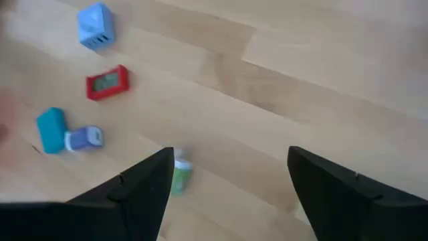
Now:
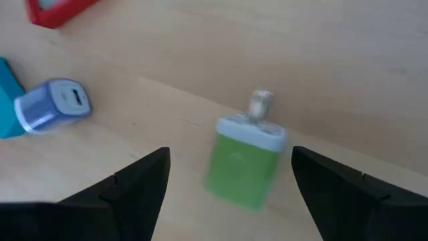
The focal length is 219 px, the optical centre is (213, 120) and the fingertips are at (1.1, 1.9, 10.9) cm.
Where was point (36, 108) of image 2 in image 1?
[76, 138]
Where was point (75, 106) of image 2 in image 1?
[96, 140]
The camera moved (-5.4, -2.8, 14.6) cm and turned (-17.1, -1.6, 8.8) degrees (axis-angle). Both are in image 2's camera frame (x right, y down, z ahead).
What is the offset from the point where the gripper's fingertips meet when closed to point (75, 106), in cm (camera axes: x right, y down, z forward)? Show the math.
Same point in image 1: (96, 140)
Lens distortion: small
With the camera's turn undone = (96, 140) rotated by (17.1, 1.6, -8.8) degrees = (103, 92)
Parallax in x = 103 - 75 = 28 px
Pixels from centre = 103 - 213 = -110 px
Depth = (focal length * move right - pixels from centre * move ahead) / parallax = (219 * (-5.4) - (-110) * 14.6) / 28 = (-1182.6 - (-1606)) / 28 = 423.4 / 28 = 15.1 cm
Right of the camera = (x - centre x) * depth / focal length = (75 - 213) * 15.1 / 219 = -9.5 cm
Down from the camera = (y - centre y) * depth / focal length = (106 - 120) * 15.1 / 219 = -1.0 cm
Offset = (right, down, depth) - fingertips = (-9.5, -1.0, 15.1) - (1.1, 1.9, 10.9) = (-10.6, -2.9, 4.2) cm
If I closed now, would that point be between the fingertips? no
